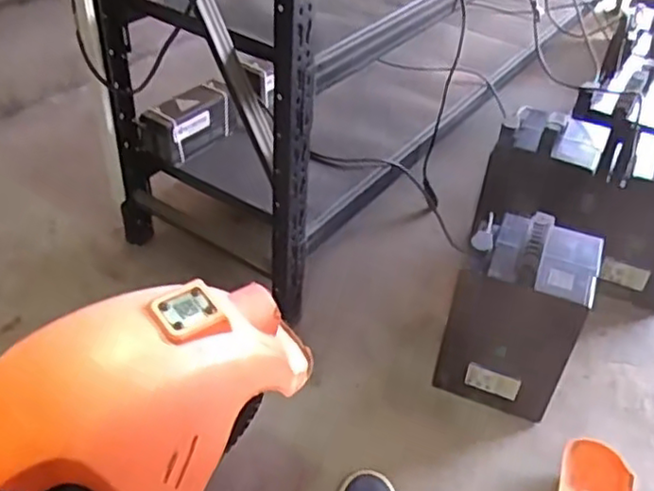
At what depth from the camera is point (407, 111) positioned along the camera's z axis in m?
1.451

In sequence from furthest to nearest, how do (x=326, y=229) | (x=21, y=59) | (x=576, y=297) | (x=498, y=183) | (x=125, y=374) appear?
(x=21, y=59) → (x=498, y=183) → (x=326, y=229) → (x=576, y=297) → (x=125, y=374)

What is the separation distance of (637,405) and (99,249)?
0.986m

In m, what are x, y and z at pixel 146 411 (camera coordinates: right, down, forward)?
(-0.157, 0.145, 0.584)

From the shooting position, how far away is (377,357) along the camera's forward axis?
3.670 ft

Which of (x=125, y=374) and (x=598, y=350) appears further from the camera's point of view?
(x=598, y=350)

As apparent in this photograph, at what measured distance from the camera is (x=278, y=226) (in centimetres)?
100.0

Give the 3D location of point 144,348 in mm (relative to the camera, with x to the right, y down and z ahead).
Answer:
(-167, 94, 610)

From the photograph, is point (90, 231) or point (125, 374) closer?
point (125, 374)

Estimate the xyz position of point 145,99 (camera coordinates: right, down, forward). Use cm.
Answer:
(-35.8, -28.8, 131.9)

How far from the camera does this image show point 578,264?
0.930m

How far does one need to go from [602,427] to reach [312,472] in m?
0.463

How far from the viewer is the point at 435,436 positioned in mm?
1039

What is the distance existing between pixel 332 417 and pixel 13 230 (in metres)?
0.685

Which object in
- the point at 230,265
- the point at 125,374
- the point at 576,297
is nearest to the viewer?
the point at 125,374

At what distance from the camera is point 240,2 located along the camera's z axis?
3.762 ft

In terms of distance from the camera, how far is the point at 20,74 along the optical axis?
5.175 feet

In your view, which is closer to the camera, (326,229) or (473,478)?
(473,478)

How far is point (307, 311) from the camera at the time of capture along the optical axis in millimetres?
1161

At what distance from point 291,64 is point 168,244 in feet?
2.039

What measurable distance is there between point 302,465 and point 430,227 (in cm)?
54.6

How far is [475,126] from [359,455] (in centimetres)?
79.9

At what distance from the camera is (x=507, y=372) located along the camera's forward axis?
39.25 inches
